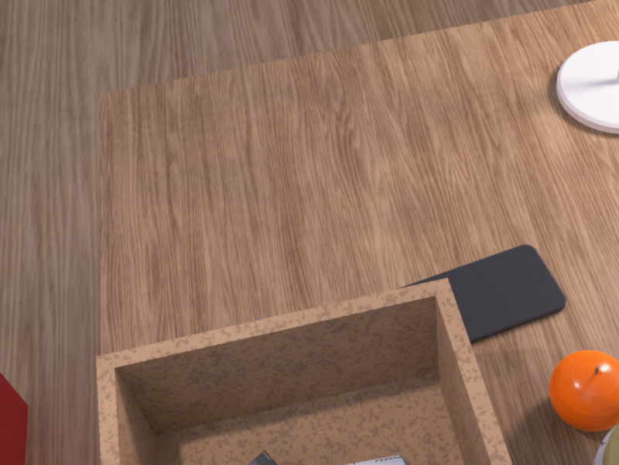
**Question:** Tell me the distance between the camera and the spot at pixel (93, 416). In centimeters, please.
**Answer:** 149.4 cm

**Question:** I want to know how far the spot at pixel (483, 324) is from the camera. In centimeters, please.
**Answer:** 74.3 cm

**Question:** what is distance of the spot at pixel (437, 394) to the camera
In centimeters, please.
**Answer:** 71.5 cm

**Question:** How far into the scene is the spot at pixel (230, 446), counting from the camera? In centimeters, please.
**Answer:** 70.8 cm

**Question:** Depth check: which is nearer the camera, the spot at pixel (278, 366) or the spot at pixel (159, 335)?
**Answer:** the spot at pixel (278, 366)

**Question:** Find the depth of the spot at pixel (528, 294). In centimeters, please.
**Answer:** 75.5 cm

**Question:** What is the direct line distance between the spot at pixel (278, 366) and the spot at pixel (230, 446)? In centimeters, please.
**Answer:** 8.8 cm

